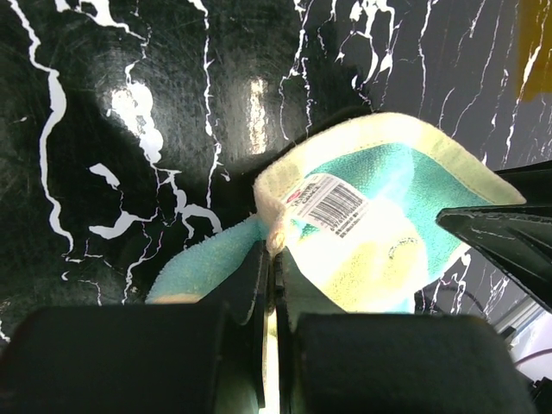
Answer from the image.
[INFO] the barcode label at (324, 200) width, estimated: 2.9 centimetres
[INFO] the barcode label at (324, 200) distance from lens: 18.2 centimetres
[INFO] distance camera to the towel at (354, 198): 19.1 centimetres
